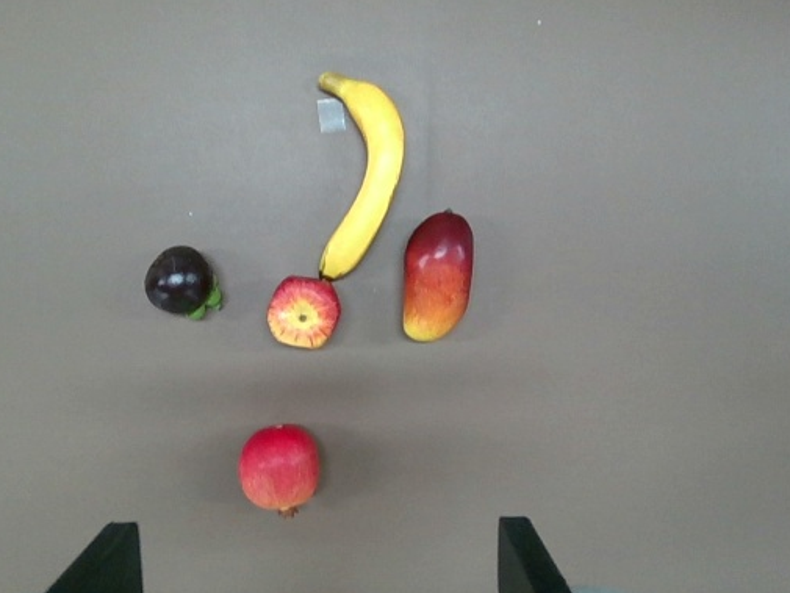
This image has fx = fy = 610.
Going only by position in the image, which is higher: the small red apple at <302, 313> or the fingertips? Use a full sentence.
In the image, the small red apple at <302, 313> appears higher than the fingertips.
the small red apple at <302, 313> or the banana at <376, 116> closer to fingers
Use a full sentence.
If you compare the small red apple at <302, 313> and the banana at <376, 116>, the one nearest the gripper jaws is the small red apple.
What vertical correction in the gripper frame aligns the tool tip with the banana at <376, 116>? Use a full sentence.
The TCP, moving up or down in gripper coordinates to center on the banana at <376, 116>, needs to go 7.7 inches up.
